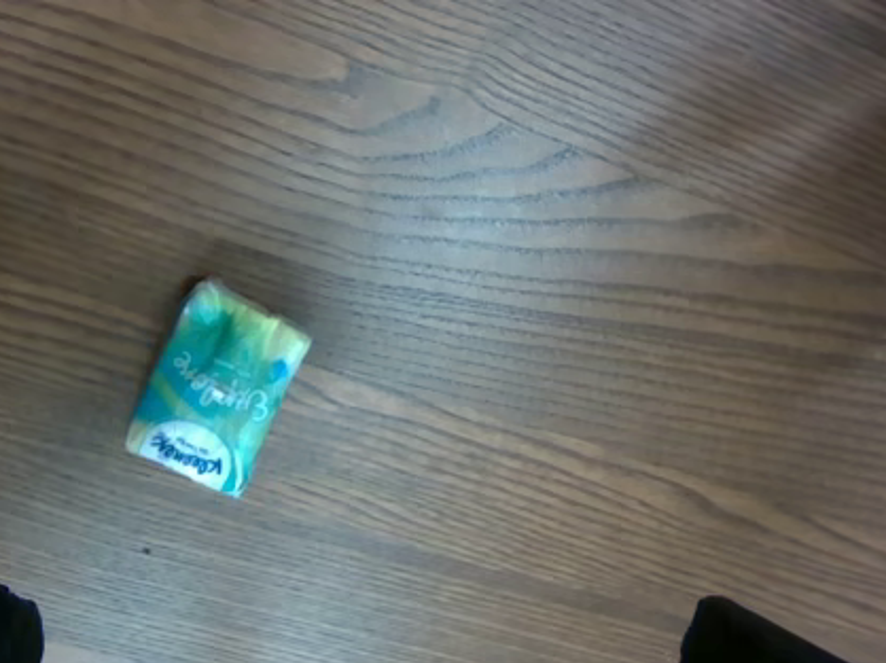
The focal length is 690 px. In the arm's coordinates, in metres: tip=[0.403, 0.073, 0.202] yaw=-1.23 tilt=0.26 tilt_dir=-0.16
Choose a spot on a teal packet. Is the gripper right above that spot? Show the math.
Teal packet: at (234, 352)
Where the gripper would land: (292, 365)
Error right in the image ~ -0.023 m
Error up in the image ~ 0.005 m
Image right, in the arm's axes = (cos(yaw), sin(yaw)) = (cos(-1.23), sin(-1.23)) = (0.334, -0.942)
Image up, in the arm's axes = (-sin(yaw), cos(yaw)) = (0.942, 0.334)
Move = error right * image right + error up * image up = -0.023 * (0.334, -0.942) + 0.005 * (0.942, 0.334) = (-0.003, 0.023) m
Target = tip + move = (0.403, 0.073) + (-0.003, 0.023) = (0.400, 0.096) m
Length of the move = sqrt((-0.003)**2 + 0.023**2) = 0.023 m
Lined up (within 0.02 m)? 0.023 >= 0.02, so no
